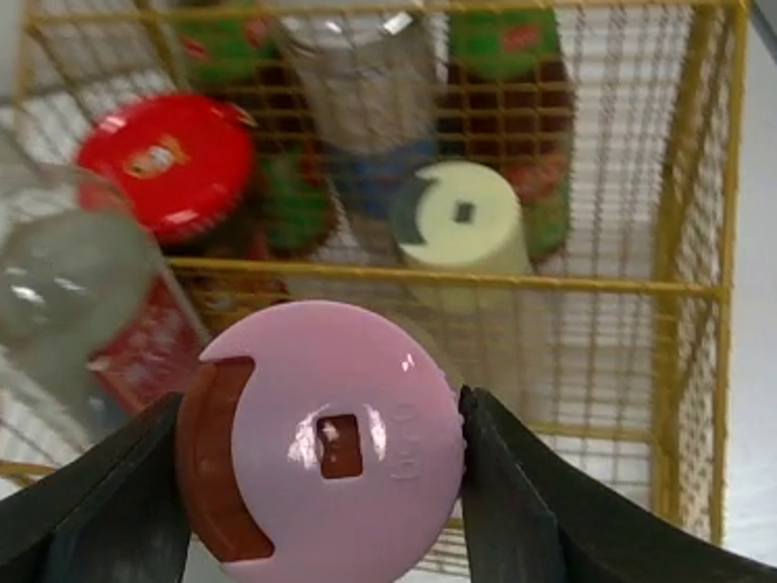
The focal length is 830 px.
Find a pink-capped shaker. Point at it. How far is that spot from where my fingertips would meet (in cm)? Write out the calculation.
Where the fingertips would meet: pixel (329, 408), depth ≈ 14.9 cm
Pink-capped shaker: pixel (351, 448), depth ≈ 13.0 cm
Ahead = object depth − fingertip depth = 13.0 − 14.9 = -1.9 cm
Right of the fingertips ≈ 0.4 cm
Down from the fingertips ≈ 0.4 cm
Distance = √(ahead² + right² + down²) = √((-1.9)² + 0.4² + 0.4²) = 2.0 cm
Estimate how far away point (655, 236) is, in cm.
43.9
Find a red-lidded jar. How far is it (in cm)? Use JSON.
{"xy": [169, 169], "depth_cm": 28.9}
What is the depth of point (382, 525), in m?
0.131
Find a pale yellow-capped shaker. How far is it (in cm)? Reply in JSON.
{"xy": [457, 219], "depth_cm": 29.1}
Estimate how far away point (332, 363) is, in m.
0.132
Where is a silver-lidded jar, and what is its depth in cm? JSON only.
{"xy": [359, 28], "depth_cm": 28.9}
